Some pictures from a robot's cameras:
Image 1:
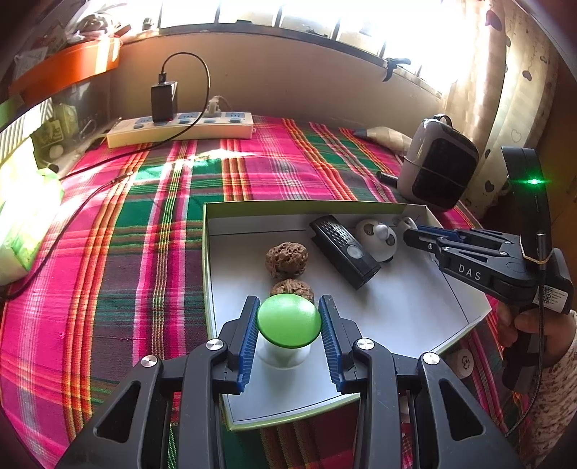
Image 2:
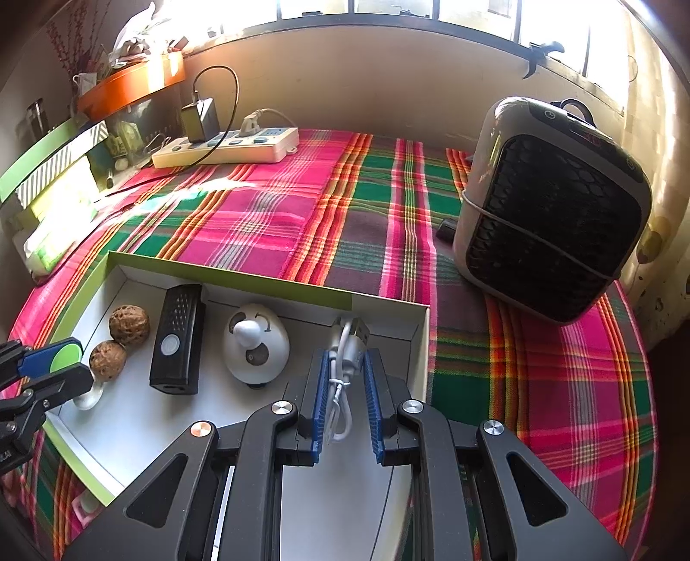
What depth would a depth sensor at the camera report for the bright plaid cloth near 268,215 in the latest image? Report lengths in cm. Roughly 22.6 cm
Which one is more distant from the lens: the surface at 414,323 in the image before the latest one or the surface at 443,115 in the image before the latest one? The surface at 443,115 in the image before the latest one
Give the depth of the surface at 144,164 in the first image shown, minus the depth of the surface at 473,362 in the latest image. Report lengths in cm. 9.5 cm
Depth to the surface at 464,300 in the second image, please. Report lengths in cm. Roughly 16.8 cm
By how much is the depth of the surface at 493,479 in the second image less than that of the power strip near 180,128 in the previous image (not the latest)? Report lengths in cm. 23.1 cm
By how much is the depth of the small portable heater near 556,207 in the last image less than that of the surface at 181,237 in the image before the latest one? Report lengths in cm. 7.3 cm
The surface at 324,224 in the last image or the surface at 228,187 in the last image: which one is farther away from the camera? The surface at 228,187 in the last image
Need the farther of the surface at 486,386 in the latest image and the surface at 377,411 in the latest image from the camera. The surface at 486,386 in the latest image
